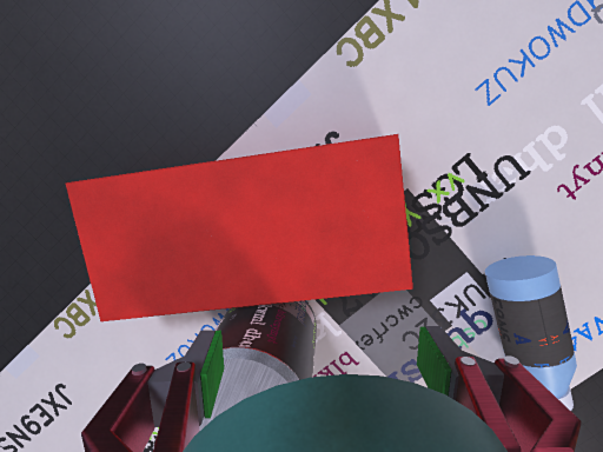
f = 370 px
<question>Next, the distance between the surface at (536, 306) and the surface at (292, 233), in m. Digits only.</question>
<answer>0.168</answer>
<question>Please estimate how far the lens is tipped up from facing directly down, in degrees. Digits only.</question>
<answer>12</answer>
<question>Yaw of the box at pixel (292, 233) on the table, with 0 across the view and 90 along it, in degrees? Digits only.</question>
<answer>8</answer>
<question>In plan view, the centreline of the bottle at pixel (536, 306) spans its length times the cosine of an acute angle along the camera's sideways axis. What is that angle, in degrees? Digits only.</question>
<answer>73</answer>
